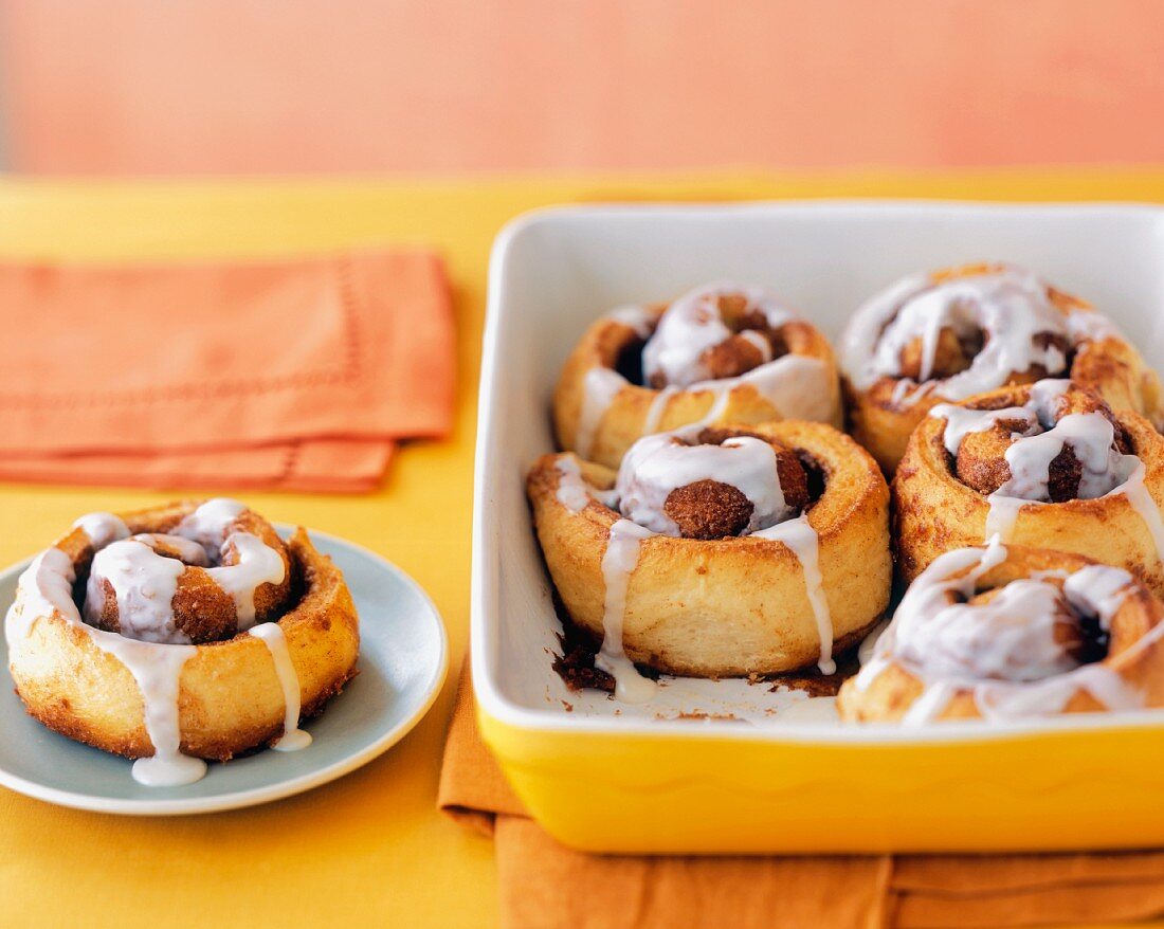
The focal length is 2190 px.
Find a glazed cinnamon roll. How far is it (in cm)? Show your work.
Location: (720, 550)
Opposite edges: (545, 554), (887, 544)
Size in the image = sqrt((887 - 545)^2 + (554 - 544)^2) = 342 px
Actual size ≈ 9.0 cm
Depth = focal length * actual size / size in the image = 2190 * 9.0 / 342 = 57.6 cm
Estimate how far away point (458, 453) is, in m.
0.727
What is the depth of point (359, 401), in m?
0.748
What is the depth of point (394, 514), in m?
0.686
